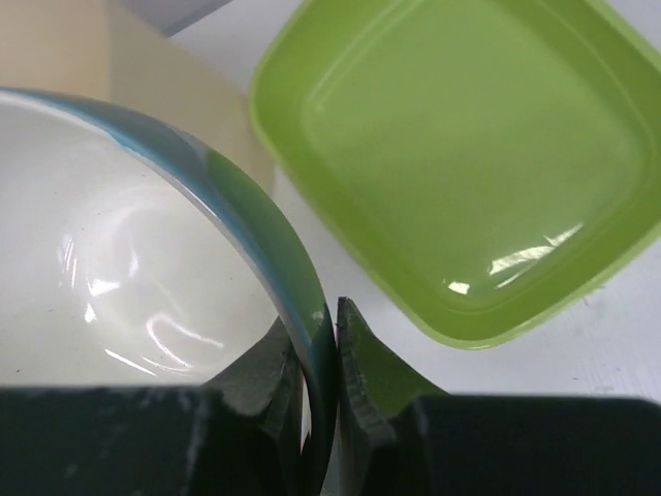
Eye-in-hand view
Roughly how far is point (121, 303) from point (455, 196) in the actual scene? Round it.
about 36 cm
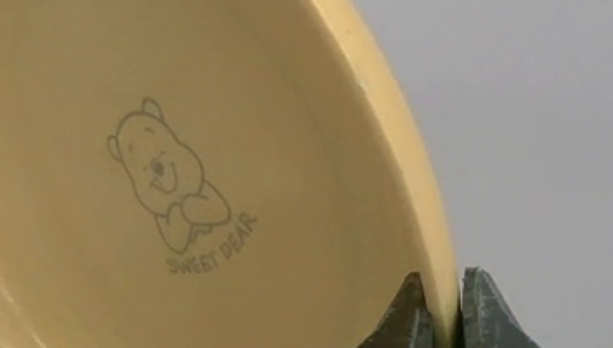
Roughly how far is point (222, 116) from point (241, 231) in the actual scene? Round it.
about 3 cm
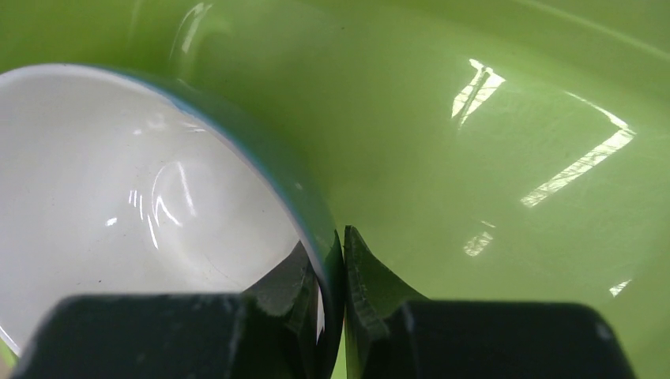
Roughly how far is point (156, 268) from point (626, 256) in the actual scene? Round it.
about 23 cm
